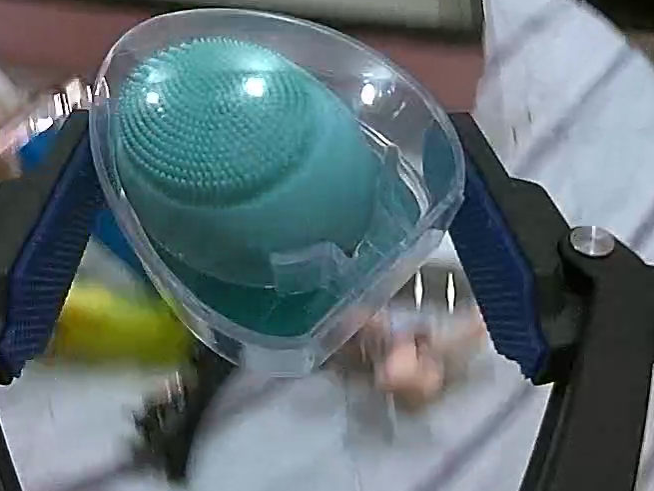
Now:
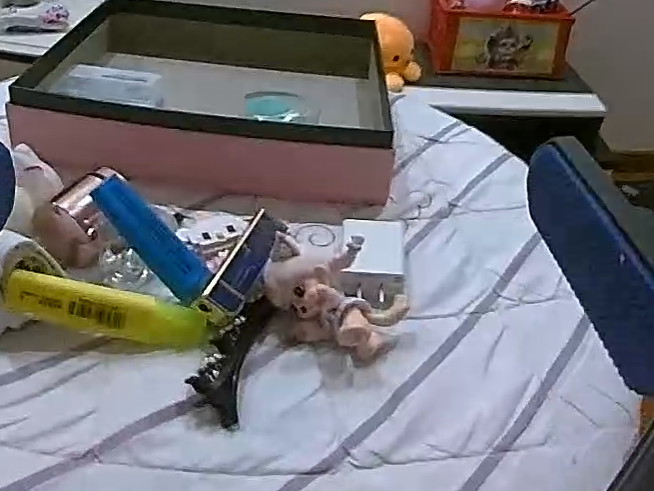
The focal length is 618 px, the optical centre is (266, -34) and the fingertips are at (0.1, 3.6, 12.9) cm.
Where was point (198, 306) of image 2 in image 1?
[172, 299]
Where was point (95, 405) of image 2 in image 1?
[21, 443]
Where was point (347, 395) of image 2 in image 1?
[378, 457]
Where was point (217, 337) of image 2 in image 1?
[195, 351]
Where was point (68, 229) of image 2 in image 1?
[12, 174]
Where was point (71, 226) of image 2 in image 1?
[15, 170]
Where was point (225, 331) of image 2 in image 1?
[203, 344]
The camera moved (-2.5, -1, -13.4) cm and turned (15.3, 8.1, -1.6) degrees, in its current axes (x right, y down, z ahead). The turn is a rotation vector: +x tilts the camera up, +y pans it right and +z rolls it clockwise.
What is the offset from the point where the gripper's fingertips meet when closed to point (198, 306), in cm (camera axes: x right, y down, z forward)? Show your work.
In image 1: (172, 299)
Lens distortion: large, but it has little effect on this depth
With the camera's turn undone = (172, 299) rotated by (-15.3, -8.1, 1.6) degrees = (33, 570)
Shift in y = 570 - 306 = 264 px
Pixels from centre = 570 - (-34) = 604 px
Depth = (focal length * move down - pixels from centre * move ahead) / shift = (618 * (-1) - 604 * (-13.4)) / 264 = (-618 - (-8093.6)) / 264 = 7475.6 / 264 = 28.3 cm
Right of the camera: about -3.5 cm
Down from the camera: about 17.5 cm
Offset = (right, down, depth) - fingertips = (-3.5, 17.5, 28.3) - (0.1, 3.6, 12.9) = (-3.6, 13.9, 15.4) cm
Between the fingers? no
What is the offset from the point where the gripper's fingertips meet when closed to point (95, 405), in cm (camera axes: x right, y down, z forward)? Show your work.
In image 1: (21, 443)
Lens distortion: too large to triangulate
Depth: about 22.3 cm
Right of the camera: about -7.9 cm
Down from the camera: about 20.2 cm
Offset = (right, down, depth) - fingertips = (-7.9, 20.2, 22.3) - (0.1, 3.6, 12.9) = (-8.0, 16.6, 9.4) cm
Between the fingers? no
